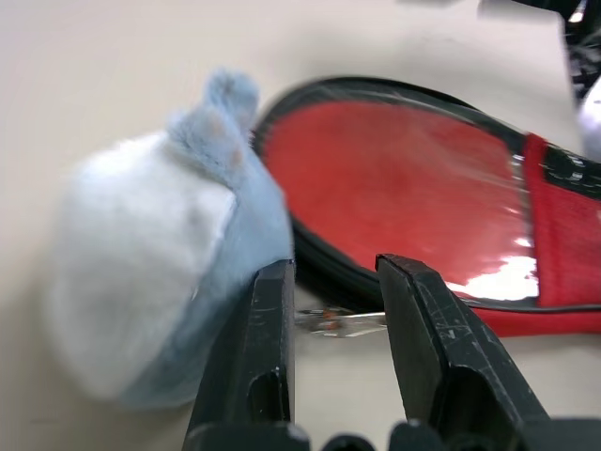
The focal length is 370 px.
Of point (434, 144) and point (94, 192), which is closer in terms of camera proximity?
point (94, 192)

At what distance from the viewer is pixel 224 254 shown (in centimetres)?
7.9

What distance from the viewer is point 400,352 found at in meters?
0.080

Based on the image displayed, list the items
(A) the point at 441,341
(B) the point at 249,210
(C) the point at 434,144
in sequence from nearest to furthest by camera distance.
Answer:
(A) the point at 441,341, (B) the point at 249,210, (C) the point at 434,144

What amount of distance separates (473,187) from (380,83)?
3.90 inches

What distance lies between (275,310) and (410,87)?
229 millimetres

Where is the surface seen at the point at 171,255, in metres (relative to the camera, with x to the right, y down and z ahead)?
(-0.026, 0.005, 0.075)

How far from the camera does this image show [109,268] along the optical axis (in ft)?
0.249

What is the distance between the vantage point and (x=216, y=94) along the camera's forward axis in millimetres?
90

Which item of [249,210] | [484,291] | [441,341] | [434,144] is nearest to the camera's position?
[441,341]

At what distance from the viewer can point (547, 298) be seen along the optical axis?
6.57 inches

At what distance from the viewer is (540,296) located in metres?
0.166

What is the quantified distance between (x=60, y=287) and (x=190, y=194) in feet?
0.119

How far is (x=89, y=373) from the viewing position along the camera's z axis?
83 mm

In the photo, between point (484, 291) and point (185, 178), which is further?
point (484, 291)

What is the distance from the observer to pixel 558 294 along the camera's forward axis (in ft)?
0.557

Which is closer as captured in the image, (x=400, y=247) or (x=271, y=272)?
(x=271, y=272)

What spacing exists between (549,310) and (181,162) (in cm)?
16.9

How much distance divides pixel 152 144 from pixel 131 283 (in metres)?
0.036

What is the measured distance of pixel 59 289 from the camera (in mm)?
83

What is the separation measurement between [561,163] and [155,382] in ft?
0.830

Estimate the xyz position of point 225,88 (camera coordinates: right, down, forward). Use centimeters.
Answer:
(-1.9, -3.5, 9.2)

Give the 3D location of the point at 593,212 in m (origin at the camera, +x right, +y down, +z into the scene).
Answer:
(0.167, -0.009, 0.208)
